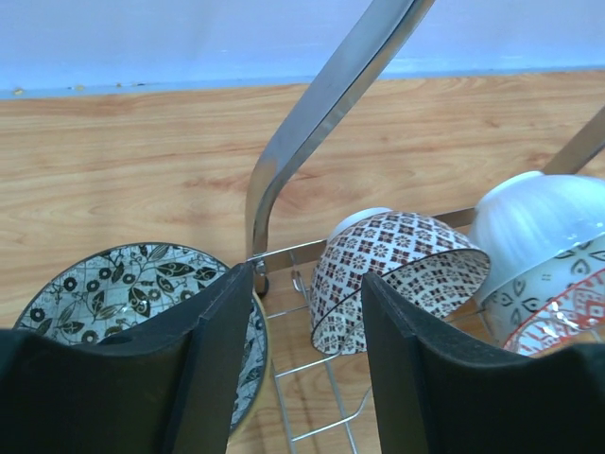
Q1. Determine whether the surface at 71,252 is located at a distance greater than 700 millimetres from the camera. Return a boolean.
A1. false

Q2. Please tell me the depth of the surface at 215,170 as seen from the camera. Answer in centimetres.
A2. approximately 36.4 centimetres

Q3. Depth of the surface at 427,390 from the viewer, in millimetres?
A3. approximately 67 millimetres

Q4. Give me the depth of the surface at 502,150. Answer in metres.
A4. approximately 0.434 metres

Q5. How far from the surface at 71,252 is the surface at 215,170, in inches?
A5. approximately 5.6 inches

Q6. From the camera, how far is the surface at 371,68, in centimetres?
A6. approximately 13.8 centimetres

